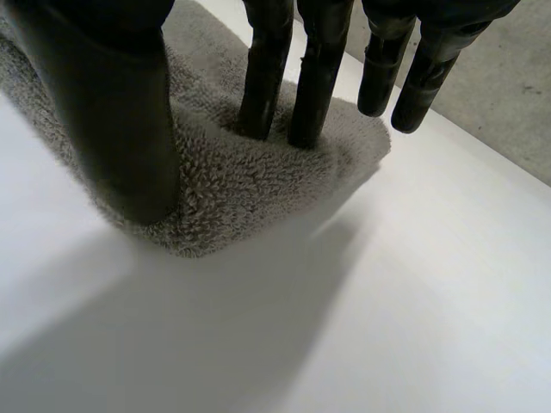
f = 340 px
> How far away from the viewer does point [482, 130] sit? I need it in inches.
24.5 in
> What's the depth of point [506, 167] in this frame? I need it in inches.
22.0 in
> Compute the depth of point [486, 149] in camera coordinates. I need it in inches.
23.4 in
> If you measured straight from point [482, 130] to point [547, 175] with a ruler, what would you get? I need it in inches.
5.3 in
